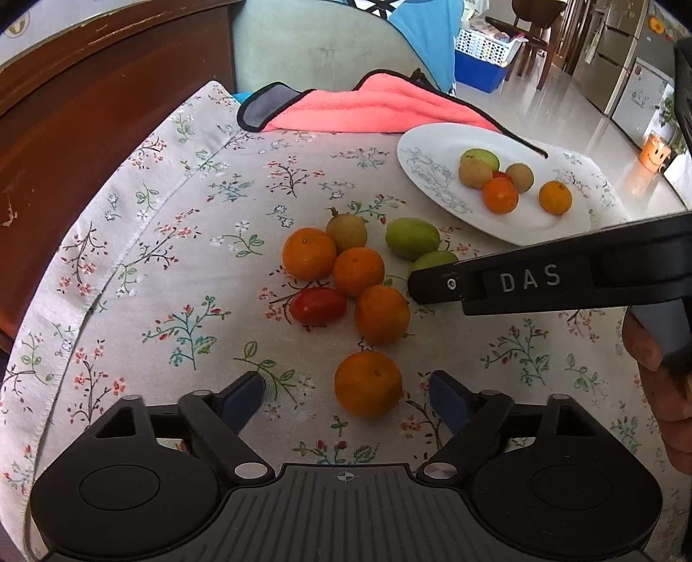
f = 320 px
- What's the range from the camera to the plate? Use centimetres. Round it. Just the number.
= 24
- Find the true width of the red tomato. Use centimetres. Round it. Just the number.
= 2
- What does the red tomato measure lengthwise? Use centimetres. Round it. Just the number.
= 3
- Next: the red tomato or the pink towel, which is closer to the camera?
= red tomato
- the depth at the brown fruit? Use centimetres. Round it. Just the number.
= 20
